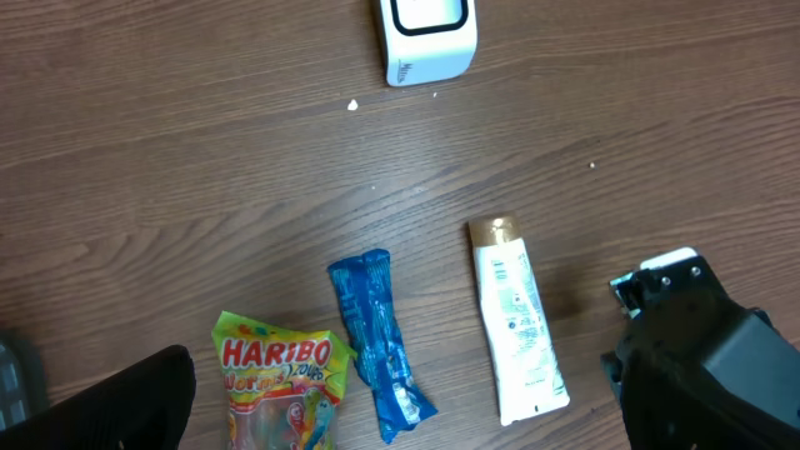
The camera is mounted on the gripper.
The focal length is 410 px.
After releasing the white tube, which way in the camera image should the wrist move to get to the packet at x=284, y=366, right or left?
=> left
If the packet at x=284, y=366 is dragged toward the white tube, which side of the packet at x=284, y=366 leads, right or left?
=> right
